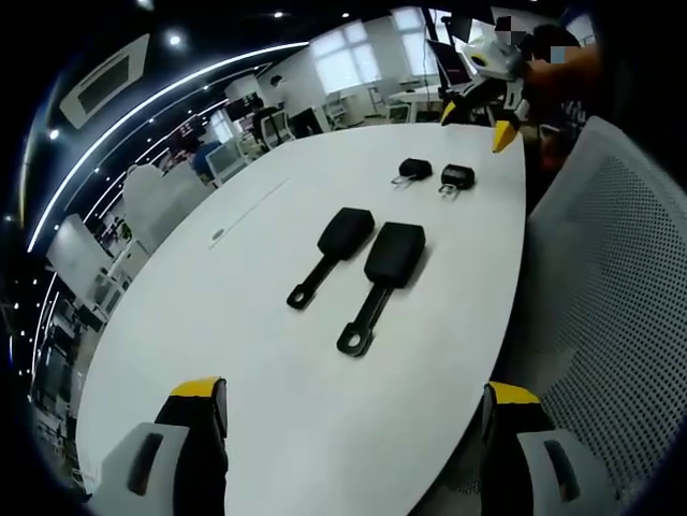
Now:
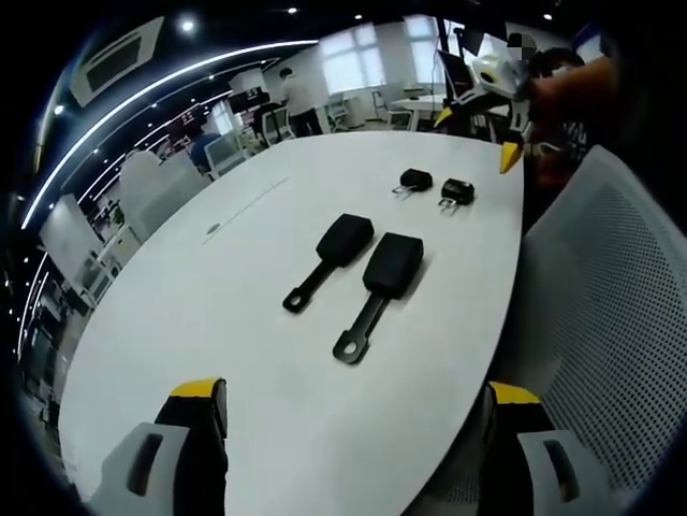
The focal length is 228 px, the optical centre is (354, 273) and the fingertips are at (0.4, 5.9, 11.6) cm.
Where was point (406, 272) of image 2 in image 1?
[409, 261]
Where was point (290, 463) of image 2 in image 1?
[295, 462]
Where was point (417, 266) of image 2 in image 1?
[419, 253]
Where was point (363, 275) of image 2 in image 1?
[365, 267]
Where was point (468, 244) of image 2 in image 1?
[471, 228]
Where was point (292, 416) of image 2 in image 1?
[297, 413]
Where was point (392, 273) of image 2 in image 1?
[394, 262]
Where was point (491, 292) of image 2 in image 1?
[497, 275]
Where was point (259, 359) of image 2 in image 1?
[264, 358]
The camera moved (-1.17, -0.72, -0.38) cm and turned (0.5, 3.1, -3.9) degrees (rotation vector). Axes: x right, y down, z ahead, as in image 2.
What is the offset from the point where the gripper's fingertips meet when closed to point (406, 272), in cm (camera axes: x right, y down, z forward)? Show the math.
Match in image 1: (409, 261)
Lens distortion: small
With the camera's turn undone = (409, 261) rotated by (-0.5, -3.1, 3.9) degrees = (397, 266)
Parallax in x = 397 - 406 = -9 px, too small to triangulate
Depth ≈ 23.3 cm
Right of the camera ≈ 5.5 cm
Down from the camera ≈ -0.1 cm
Offset = (right, down, depth) - fingertips = (5.5, -0.1, 23.3) - (0.4, 5.9, 11.6) = (5.1, -6.0, 11.7) cm
Is that point where the fingertips would close? no
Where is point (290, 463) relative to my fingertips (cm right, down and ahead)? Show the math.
Match in image 1: (295, 462)
Lens distortion: large, but it has little effect on this depth
With the camera's turn undone = (295, 462) rotated by (-0.5, -3.1, 3.9) degrees = (268, 464)
Parallax in x = 268 - 290 = -22 px
Pixels from centre = 268 - 354 = -86 px
Depth = (focal length * move right - pixels from centre * move ahead) / parallax = (228 * (-1.17) - (-86) * (-0.38)) / (-22) = (-266.76 - 32.68) / (-22) = -299.44 / (-22) = 13.6 cm
Right of the camera ≈ -5.3 cm
Down from the camera ≈ 15.9 cm
Offset = (right, down, depth) - fingertips = (-5.3, 15.9, 13.6) - (0.4, 5.9, 11.6) = (-5.7, 10.0, 2.0) cm
Is that point where the fingertips would close? no
